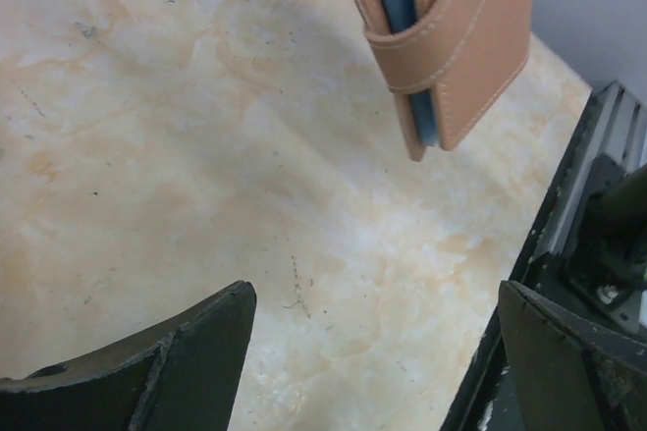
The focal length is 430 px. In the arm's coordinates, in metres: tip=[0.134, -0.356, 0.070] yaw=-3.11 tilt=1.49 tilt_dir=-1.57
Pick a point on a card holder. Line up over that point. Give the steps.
Card holder: at (455, 58)
Where the gripper would land: (315, 345)
Offset right in the image ≈ -0.007 m (as if seen from straight overhead; perspective puts the point's pixel right of the landing spot)
Offset up in the image ≈ 0.043 m
Image right, in the arm's axes = (cos(yaw), sin(yaw)) = (cos(-3.11), sin(-3.11)) = (-1.000, -0.032)
Image up, in the arm's axes = (-sin(yaw), cos(yaw)) = (0.032, -1.000)
Move = offset right · image right + offset up · image up = -0.007 · (-1.000, -0.032) + 0.043 · (0.032, -1.000) = (0.008, -0.043) m
Target = tip + move = (0.134, -0.356) + (0.008, -0.043) = (0.142, -0.399) m
Distance to move = √(0.008² + (-0.043)²) = 0.044 m
Lined up to begin with (within 0.02 m)? 0.044 ≥ 0.02, so no
